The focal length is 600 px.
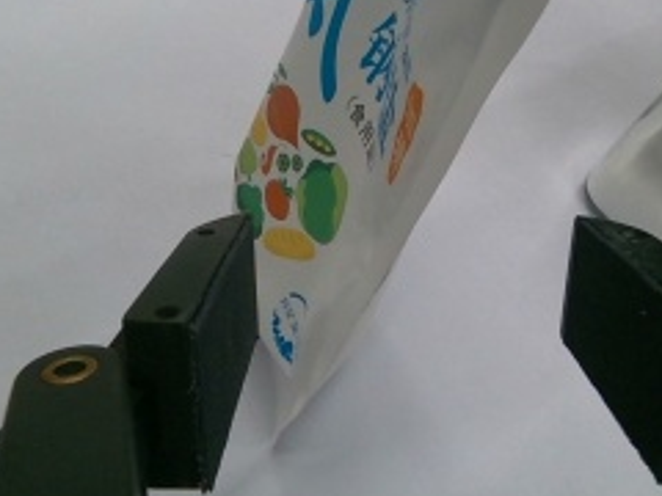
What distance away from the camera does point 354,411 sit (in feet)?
0.613

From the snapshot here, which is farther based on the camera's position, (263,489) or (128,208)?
(128,208)

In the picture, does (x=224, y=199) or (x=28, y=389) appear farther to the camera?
(x=224, y=199)

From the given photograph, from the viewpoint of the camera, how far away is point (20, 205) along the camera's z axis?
0.198 meters

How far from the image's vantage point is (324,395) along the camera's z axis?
0.187 metres

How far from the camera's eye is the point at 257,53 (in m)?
0.271

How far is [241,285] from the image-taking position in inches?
3.84

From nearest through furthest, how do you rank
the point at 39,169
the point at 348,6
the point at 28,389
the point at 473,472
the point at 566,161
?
the point at 28,389 < the point at 348,6 < the point at 473,472 < the point at 39,169 < the point at 566,161

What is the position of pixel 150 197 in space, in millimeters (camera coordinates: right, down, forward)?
(-63, -18, 213)

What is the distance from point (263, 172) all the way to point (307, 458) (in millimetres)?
84

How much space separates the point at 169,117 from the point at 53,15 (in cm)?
7.1

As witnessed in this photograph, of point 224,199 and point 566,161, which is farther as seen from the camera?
point 566,161

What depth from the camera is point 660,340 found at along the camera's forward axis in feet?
0.257

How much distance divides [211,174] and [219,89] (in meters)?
0.047

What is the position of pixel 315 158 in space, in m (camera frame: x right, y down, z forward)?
(-0.003, -0.021, 0.141)

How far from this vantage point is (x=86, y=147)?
0.218 metres

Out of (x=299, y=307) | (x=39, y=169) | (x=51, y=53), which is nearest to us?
(x=299, y=307)

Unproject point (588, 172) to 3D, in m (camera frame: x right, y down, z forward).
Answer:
(0.125, -0.037, 0.284)

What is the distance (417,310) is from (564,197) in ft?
0.341

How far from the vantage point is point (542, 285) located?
236 mm

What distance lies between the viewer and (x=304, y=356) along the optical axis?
14.8 centimetres

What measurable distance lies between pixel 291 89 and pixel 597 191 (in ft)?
0.573

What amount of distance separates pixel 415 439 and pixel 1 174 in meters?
0.161
